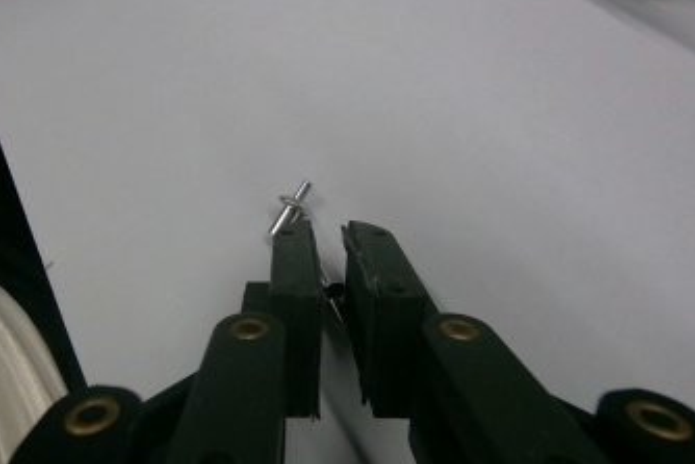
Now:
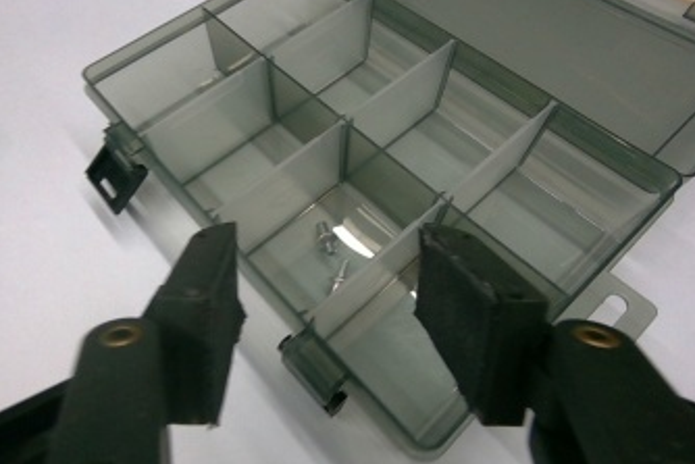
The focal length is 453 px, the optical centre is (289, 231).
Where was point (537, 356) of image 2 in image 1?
on the gripper
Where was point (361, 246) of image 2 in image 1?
out of view
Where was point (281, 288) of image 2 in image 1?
out of view
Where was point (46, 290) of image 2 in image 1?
out of view
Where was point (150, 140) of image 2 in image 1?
out of view
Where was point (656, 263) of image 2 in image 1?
out of view
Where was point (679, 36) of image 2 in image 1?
out of view
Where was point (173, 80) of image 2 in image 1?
out of view
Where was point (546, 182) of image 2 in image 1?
out of view
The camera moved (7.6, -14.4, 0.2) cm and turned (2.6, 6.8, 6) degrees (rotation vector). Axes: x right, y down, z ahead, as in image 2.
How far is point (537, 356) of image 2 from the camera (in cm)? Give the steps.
Match in image 1: it moves with the camera, so can't triangulate
Depth: about 6.6 cm
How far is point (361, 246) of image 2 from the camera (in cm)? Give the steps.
Match in image 1: out of view, so can't triangulate
Depth: about 18.9 cm
